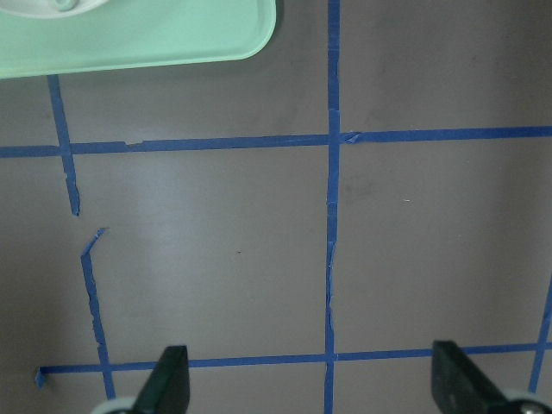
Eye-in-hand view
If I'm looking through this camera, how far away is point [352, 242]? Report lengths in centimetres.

40.1 centimetres

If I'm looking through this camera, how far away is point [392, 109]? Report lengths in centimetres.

36.2 centimetres

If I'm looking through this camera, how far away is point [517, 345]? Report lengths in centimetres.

44.8 centimetres

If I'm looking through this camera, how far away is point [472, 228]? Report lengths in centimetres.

40.1 centimetres

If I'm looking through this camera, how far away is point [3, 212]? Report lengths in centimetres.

37.7 centimetres

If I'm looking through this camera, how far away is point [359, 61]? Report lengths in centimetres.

34.8 centimetres

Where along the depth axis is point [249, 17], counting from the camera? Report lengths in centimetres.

33.1 centimetres

